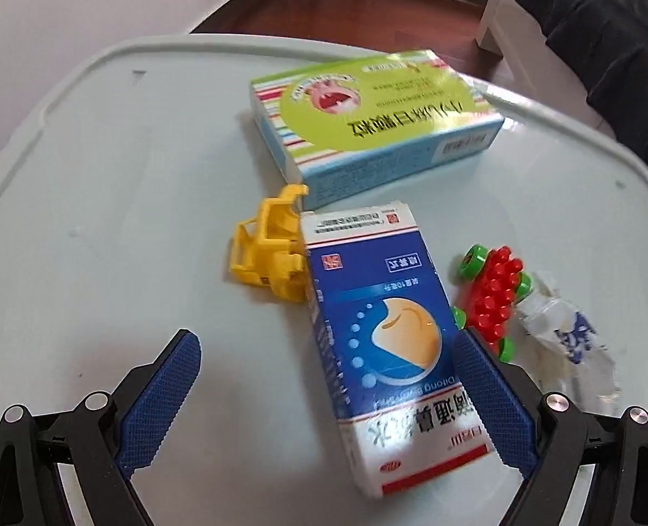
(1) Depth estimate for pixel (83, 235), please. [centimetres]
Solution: 15.8 cm.
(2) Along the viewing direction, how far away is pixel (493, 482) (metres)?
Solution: 0.117 m.
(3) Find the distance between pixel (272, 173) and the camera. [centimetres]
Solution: 18.5 cm.
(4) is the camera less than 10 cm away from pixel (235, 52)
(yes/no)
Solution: No.
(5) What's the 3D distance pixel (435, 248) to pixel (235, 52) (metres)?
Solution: 0.233 m.
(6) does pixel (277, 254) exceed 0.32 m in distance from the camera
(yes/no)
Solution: No.
